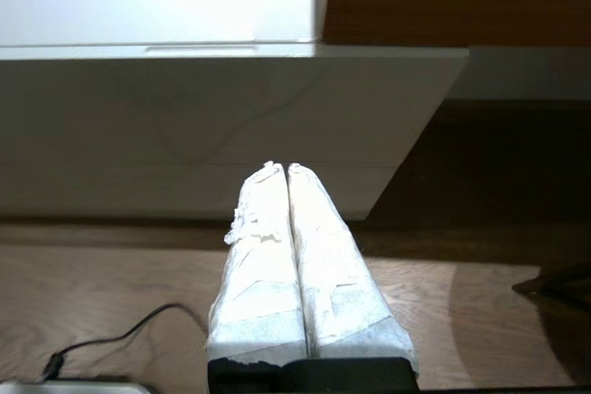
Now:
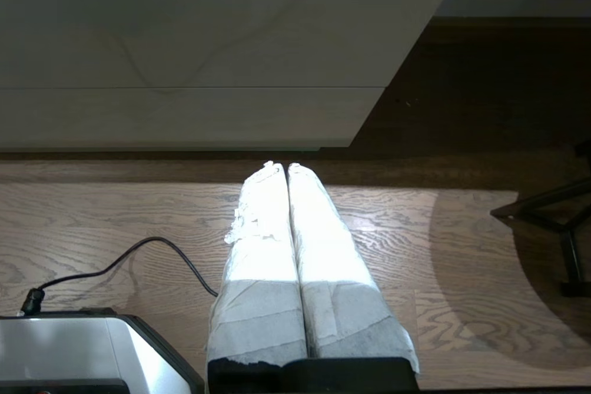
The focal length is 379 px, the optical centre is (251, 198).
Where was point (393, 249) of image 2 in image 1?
[412, 323]
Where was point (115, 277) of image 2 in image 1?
[132, 344]
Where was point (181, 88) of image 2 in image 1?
[207, 167]
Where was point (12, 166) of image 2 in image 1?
[45, 230]
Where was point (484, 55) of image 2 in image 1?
[495, 133]
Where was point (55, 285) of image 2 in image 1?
[74, 350]
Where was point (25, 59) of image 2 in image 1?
[71, 141]
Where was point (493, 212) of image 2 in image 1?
[515, 287]
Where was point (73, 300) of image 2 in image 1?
[89, 366]
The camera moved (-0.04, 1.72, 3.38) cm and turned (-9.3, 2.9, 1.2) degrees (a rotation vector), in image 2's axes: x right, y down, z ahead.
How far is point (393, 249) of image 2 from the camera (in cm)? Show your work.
In image 1: (412, 323)
Lens distortion: small
Without the rotation = (412, 323) rotated by (9.3, -2.9, -1.2) degrees = (386, 253)
Shift in x = 386 − 393 = -7 px, too small to triangulate
Depth by eye ≈ 83.8 cm
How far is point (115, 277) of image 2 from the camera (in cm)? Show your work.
In image 1: (132, 344)
Lens distortion: small
Without the rotation = (132, 344) rotated by (9.3, -2.9, -1.2) degrees = (119, 281)
Shift in x = 119 − 115 = 4 px, too small to triangulate
Depth by eye ≈ 84.1 cm
